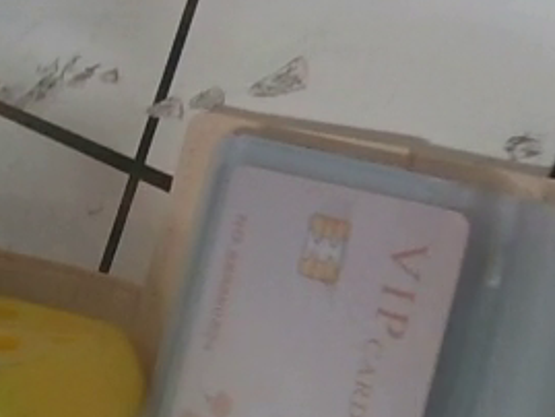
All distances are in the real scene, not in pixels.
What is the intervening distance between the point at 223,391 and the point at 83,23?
0.11 metres

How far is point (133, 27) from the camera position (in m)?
0.20

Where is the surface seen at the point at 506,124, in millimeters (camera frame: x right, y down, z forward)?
(39, -14, 137)

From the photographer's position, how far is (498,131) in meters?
0.14

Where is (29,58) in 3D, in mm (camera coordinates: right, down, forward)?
(-68, -41, 232)

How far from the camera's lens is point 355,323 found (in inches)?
5.54

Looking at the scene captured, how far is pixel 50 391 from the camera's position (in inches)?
5.82

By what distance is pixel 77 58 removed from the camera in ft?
0.72

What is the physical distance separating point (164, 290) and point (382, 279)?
0.203 ft

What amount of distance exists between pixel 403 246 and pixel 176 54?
0.275 ft

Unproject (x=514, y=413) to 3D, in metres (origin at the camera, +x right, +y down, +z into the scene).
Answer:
(0.036, 0.031, 0.120)

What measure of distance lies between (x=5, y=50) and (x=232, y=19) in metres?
0.09

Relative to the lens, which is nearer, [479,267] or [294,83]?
[479,267]

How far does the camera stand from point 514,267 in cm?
12.3

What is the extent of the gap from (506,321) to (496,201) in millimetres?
19

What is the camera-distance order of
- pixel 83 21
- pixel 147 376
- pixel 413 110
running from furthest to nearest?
1. pixel 83 21
2. pixel 147 376
3. pixel 413 110

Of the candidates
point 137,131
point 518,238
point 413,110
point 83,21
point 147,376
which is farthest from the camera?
point 83,21

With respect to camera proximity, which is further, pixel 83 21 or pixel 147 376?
pixel 83 21

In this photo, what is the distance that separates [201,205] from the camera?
179mm

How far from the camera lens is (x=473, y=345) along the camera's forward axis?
0.413 ft

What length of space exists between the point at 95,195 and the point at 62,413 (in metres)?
0.07

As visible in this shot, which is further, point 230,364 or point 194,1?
point 194,1

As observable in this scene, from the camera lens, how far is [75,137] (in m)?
0.21
